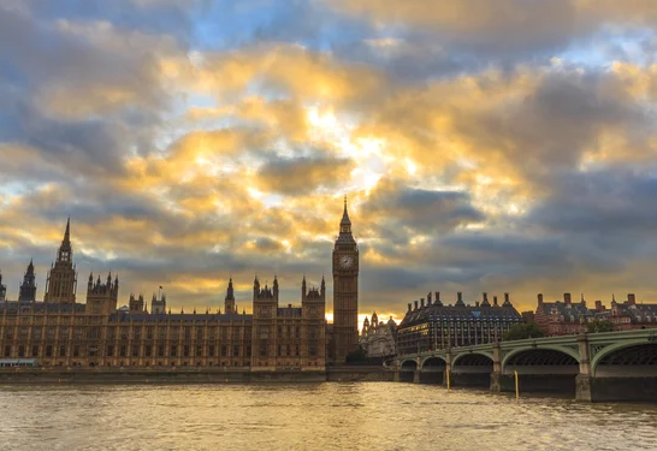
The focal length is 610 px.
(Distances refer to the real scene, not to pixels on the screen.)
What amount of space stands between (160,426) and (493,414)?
28981mm

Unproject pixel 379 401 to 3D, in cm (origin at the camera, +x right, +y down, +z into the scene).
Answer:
(628, 2154, 7507)

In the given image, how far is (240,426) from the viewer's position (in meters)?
45.5

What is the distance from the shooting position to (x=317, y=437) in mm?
39757

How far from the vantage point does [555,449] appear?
1331 inches

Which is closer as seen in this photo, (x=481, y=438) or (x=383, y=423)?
(x=481, y=438)

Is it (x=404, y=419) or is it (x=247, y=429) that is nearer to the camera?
(x=247, y=429)

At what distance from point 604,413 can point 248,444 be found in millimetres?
33857

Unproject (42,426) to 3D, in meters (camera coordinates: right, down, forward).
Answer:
(-21.18, 14.89, 45.81)

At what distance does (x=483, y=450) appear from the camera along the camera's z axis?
3369 cm

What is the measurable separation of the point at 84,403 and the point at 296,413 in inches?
1061

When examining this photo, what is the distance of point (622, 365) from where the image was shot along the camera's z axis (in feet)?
226

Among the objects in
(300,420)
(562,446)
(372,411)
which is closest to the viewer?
(562,446)

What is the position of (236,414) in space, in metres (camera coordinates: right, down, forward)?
(-8.30, 17.03, 55.42)

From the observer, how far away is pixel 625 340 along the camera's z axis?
60227mm

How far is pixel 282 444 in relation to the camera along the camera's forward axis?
3626 cm

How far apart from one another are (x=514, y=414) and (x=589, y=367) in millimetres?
16930

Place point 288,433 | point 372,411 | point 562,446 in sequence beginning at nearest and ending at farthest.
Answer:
1. point 562,446
2. point 288,433
3. point 372,411

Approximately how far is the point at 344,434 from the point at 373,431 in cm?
314

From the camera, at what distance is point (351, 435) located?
132 ft

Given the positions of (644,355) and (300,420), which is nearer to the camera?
(300,420)

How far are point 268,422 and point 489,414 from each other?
20442 millimetres

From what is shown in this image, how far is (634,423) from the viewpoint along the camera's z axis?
45.1 meters
